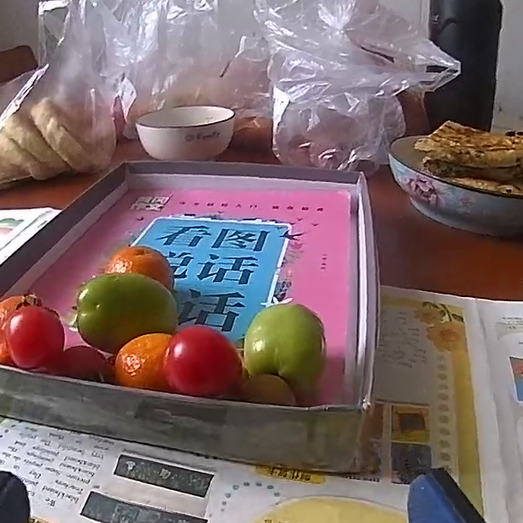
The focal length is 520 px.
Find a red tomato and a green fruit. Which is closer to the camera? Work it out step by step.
Red tomato: at (201, 364), depth ~ 20.5 cm
Green fruit: at (286, 337), depth ~ 22.7 cm
Compare the depths: 20.5 < 22.7
Closer to the camera: red tomato
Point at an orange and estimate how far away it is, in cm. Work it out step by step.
Position in the image: (140, 355)
Edges: (140, 388), (143, 335)
Apparent size = sqrt((143 - 140)**2 + (388 - 335)**2) = 53 px
True size ~ 2.5 cm
Distance = focal length * true size / apparent size = 520 * 2.5 / 53 = 24.5 cm
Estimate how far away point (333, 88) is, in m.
0.47
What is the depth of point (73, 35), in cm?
45.2
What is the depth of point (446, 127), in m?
0.47
